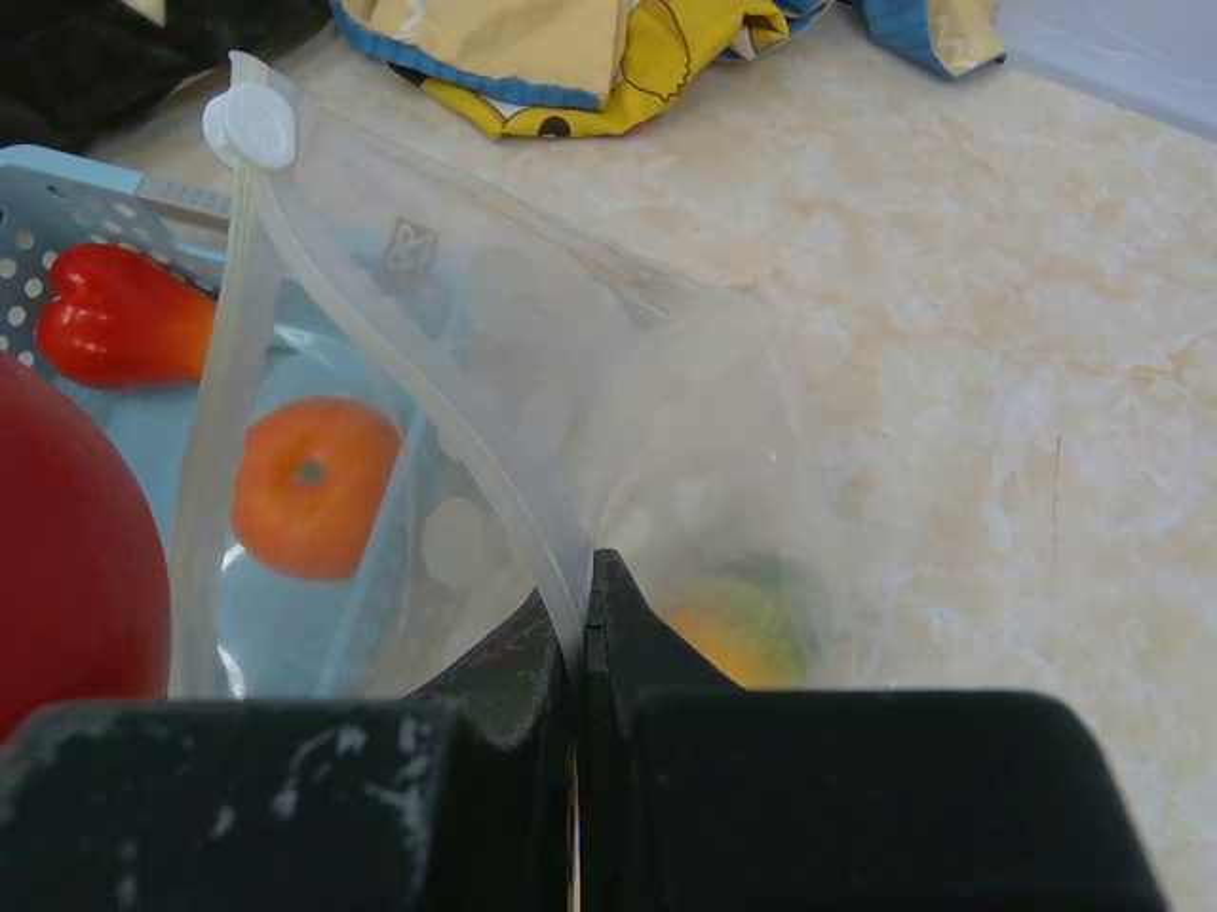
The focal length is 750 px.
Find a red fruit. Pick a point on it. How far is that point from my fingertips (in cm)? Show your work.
Where the fingertips would meet: at (589, 563), depth: about 14.9 cm
Red fruit: at (124, 327), depth: about 31.4 cm
Forward = object depth - fingertip depth = 31.4 - 14.9 = 16.5 cm
Right of the fingertips: about -20.2 cm
Down from the fingertips: about -7.8 cm
Straight-line distance = sqrt(forward^2 + right^2 + down^2) = sqrt(16.5^2 + (-20.2)^2 + (-7.8)^2) = 27.2 cm
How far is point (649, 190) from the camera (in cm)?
41.0
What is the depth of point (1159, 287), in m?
0.412
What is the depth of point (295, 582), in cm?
33.2
